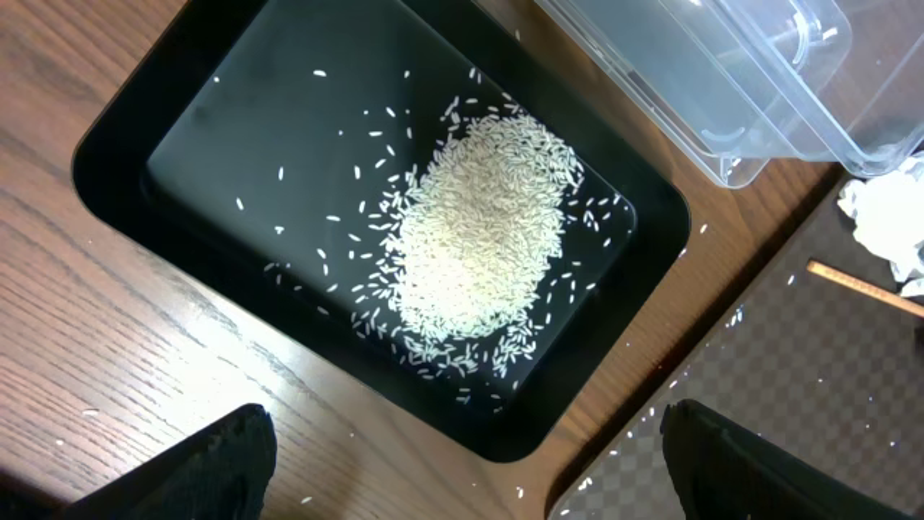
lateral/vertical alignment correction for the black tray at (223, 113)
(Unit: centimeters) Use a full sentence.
For the TCP to aim directly at the black tray at (223, 113), the required in-plane correction is 12.8cm to the left and 3.4cm up.

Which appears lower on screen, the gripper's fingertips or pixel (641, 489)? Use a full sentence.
Pixel (641, 489) is lower in the image.

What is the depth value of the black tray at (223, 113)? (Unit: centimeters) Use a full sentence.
The distance between the camera and the black tray at (223, 113) comes out to 24.6cm.

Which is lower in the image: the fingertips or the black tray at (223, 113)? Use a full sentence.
The fingertips are lower in the image.

